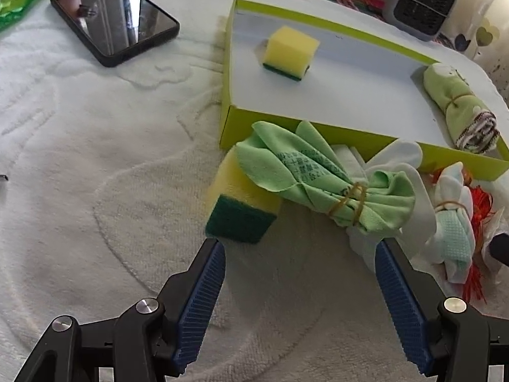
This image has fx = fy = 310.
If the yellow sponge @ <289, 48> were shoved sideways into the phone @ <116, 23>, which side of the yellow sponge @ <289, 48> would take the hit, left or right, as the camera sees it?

left

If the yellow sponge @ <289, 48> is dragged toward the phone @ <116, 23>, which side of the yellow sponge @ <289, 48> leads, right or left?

left

